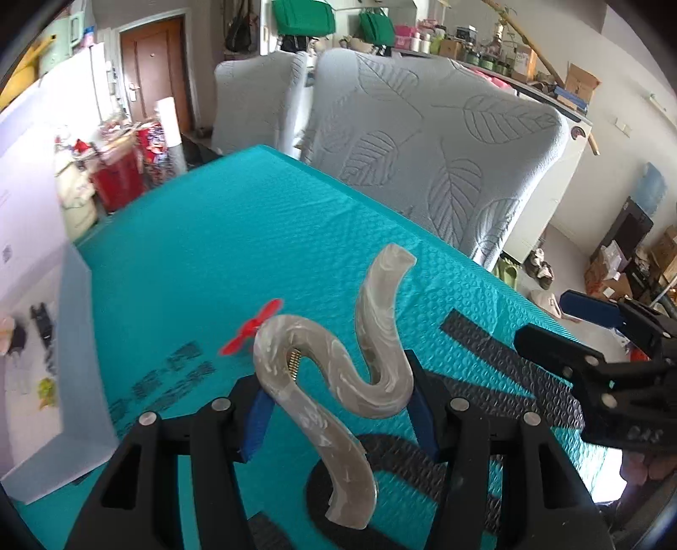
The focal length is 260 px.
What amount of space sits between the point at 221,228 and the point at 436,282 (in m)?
0.215

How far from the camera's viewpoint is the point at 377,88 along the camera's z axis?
0.346 m

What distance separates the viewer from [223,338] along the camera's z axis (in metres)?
0.174

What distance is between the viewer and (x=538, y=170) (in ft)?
0.808

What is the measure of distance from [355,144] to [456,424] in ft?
1.440

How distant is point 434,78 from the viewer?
12.11 inches

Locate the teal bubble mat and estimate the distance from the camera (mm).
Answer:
(212,237), 237 mm

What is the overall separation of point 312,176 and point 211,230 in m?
0.139

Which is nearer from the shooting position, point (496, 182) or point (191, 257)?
point (191, 257)

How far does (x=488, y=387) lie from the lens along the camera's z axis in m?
0.155

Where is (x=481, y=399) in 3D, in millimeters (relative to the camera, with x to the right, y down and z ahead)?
(101, 79, 150)

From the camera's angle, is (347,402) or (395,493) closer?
(347,402)

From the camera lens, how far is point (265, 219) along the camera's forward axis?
0.254 meters

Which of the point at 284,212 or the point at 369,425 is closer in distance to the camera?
the point at 369,425

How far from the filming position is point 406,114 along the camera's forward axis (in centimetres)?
34.2

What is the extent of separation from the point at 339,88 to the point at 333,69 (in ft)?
0.141

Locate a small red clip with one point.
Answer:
[250, 328]

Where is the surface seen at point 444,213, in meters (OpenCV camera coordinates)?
(0.162, -0.110, 0.357)

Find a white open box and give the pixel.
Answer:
(38,339)

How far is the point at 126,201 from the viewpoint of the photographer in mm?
280
